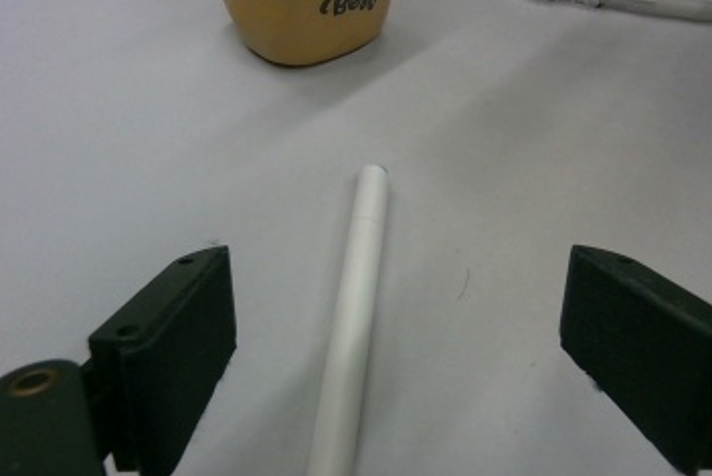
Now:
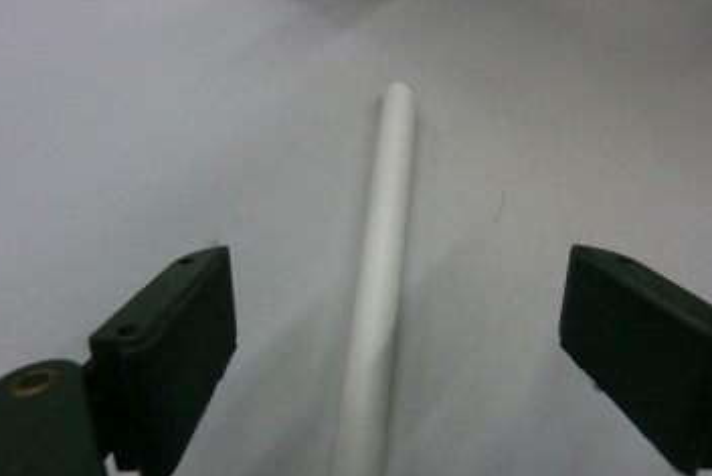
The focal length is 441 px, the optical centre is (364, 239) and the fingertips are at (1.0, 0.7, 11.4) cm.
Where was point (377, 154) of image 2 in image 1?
[350, 232]
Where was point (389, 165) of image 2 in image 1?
[361, 242]
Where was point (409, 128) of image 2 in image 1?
[382, 205]
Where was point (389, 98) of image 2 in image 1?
[364, 177]
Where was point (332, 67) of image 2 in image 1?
[312, 147]
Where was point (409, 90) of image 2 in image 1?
[382, 171]
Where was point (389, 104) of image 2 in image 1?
[364, 183]
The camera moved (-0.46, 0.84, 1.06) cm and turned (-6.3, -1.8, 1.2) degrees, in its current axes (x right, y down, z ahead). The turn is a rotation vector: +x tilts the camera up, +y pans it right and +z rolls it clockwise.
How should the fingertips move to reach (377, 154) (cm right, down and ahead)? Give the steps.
In image 1: (350, 232)
Lens distortion: small
Without the rotation = (350, 232) rotated by (6.3, 1.8, -1.2) degrees = (363, 183)
Disparity in y = 183 − 154 = 29 px
Pixels from centre = 183 − 239 = -56 px
Depth = (focal length × move down − pixels from centre × move ahead) / disparity = (441 × 0.84 − (-56) × 1.06) / 29 = (370.44 − (-59.36)) / 29 = 429.8 / 29 = 14.8 cm
Right of the camera = (x − centre x) × depth / focal length = (377 − 364) × 14.8 / 441 = 0.4 cm
Down from the camera = (y − centre y) × depth / focal length = (154 − 239) × 14.8 / 441 = -2.9 cm
Offset = (right, down, depth) − fingertips = (0.4, -2.9, 14.8) − (1.0, 0.7, 11.4) = (-0.6, -3.6, 3.4) cm
Between the fingers? no
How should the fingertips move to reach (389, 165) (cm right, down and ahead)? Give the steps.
In image 1: (361, 242)
Lens distortion: small
Without the rotation = (361, 242) rotated by (6.3, 1.8, -1.2) degrees = (374, 193)
Disparity in y = 193 − 165 = 28 px
Pixels from centre = 193 − 239 = -46 px
Depth = (focal length × move down − pixels from centre × move ahead) / disparity = (441 × 0.84 − (-46) × 1.06) / 28 = (370.44 − (-48.76)) / 28 = 419.2 / 28 = 15.0 cm
Right of the camera = (x − centre x) × depth / focal length = (389 − 364) × 15.0 / 441 = 0.9 cm
Down from the camera = (y − centre y) × depth / focal length = (165 − 239) × 15.0 / 441 = -2.5 cm
Offset = (right, down, depth) − fingertips = (0.9, -2.5, 15.0) − (1.0, 0.7, 11.4) = (-0.1, -3.2, 3.6) cm
Between the fingers? no
